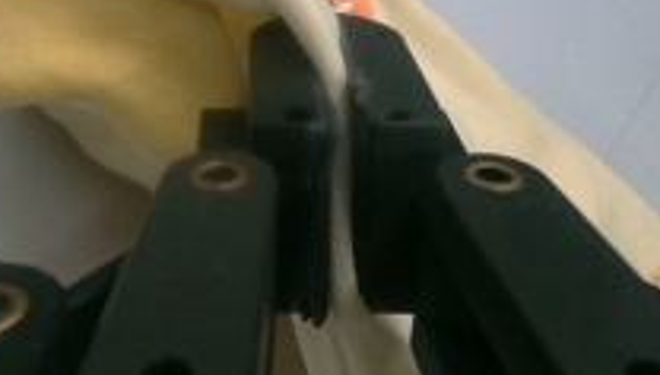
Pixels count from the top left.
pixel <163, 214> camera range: 73 mm.
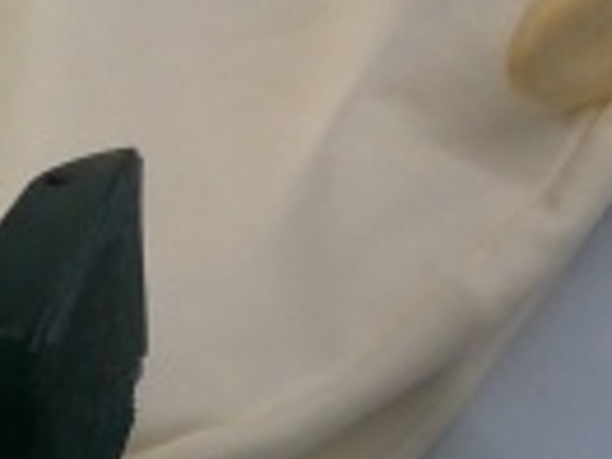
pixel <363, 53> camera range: 181 mm.
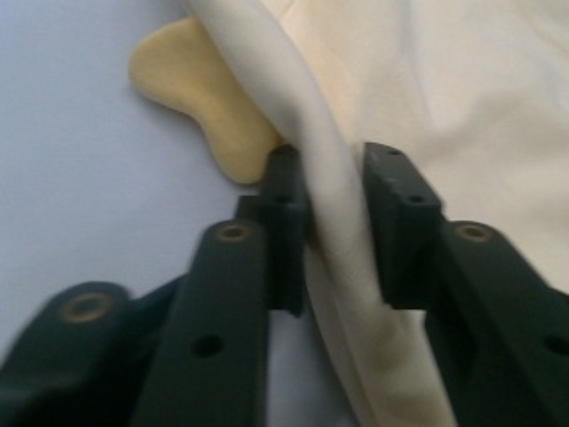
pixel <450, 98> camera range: 125 mm.
